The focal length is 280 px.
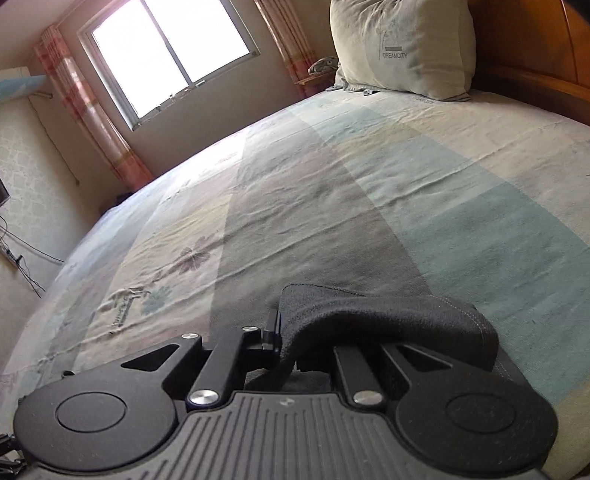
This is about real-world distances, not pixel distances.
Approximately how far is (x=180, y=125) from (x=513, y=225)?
8.602 feet

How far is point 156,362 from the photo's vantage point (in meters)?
0.069

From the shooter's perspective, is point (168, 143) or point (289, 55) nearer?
point (289, 55)

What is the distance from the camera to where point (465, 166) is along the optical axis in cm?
33.4

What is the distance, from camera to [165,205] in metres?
0.847

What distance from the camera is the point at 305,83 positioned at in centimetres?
164.6

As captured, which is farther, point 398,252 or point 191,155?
point 191,155

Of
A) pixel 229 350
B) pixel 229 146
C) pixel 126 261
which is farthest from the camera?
pixel 229 146

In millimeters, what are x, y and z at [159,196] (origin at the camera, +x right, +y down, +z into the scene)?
(-537, -178, 1006)

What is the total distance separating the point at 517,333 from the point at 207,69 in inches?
108.01

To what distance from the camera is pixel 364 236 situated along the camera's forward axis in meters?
0.318

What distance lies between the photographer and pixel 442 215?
0.941 feet

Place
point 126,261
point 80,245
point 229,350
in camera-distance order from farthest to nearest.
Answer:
1. point 80,245
2. point 126,261
3. point 229,350

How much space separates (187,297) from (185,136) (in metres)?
2.357

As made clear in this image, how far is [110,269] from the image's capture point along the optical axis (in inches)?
25.26

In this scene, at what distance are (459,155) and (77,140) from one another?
303.8cm

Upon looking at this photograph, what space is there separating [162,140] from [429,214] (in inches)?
102.92

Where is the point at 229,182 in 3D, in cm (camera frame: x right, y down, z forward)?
(-17.1, -15.2, 70.6)

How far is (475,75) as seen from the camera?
52.9 cm

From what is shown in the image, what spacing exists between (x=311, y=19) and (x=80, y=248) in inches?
95.33

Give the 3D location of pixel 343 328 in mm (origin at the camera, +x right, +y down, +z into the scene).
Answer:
(17, 30, 90)

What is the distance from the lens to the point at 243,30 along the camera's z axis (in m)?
1.926
